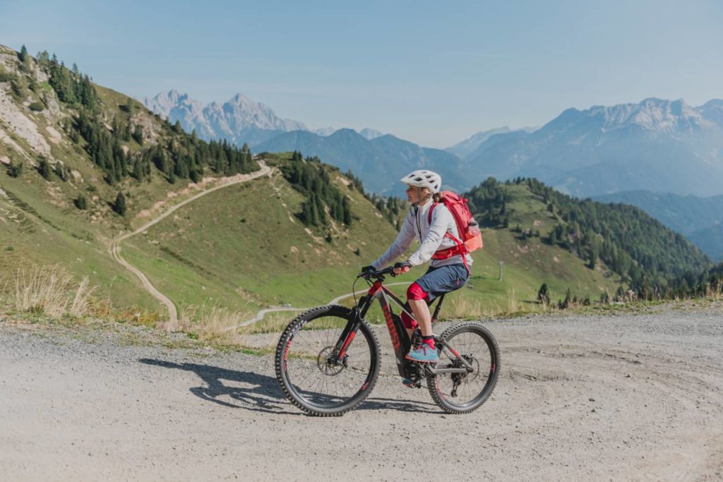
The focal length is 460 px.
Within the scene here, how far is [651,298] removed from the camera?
64.6ft

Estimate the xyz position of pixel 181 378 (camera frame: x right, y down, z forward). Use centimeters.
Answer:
(-294, 226, 757)

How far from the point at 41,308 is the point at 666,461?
39.1ft

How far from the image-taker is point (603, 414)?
746cm

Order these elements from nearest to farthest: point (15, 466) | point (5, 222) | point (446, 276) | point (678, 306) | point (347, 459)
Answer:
point (15, 466) → point (347, 459) → point (446, 276) → point (678, 306) → point (5, 222)

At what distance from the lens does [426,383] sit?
29.3 feet

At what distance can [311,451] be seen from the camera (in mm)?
5836

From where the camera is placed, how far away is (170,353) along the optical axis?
29.5 feet

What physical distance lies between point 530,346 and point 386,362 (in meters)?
4.11

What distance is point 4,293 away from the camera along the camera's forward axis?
1191 centimetres

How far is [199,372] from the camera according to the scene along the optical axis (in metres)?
7.99

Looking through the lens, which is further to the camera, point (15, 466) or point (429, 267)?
point (429, 267)

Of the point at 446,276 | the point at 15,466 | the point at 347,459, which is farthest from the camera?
the point at 446,276

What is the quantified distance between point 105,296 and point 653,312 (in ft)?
208

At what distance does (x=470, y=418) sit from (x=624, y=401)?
9.50ft

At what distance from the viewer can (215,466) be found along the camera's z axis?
17.2ft

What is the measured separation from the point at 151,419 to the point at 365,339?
10.6 feet

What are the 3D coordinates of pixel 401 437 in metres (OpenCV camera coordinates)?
(0.56, 2.74, 6.43)

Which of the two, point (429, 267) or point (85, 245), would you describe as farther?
point (85, 245)

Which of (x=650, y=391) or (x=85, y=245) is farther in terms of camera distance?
(x=85, y=245)

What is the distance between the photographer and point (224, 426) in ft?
20.3

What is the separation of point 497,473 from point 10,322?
9.60 m

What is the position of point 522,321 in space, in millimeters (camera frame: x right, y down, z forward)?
(5540, 2764, 15867)
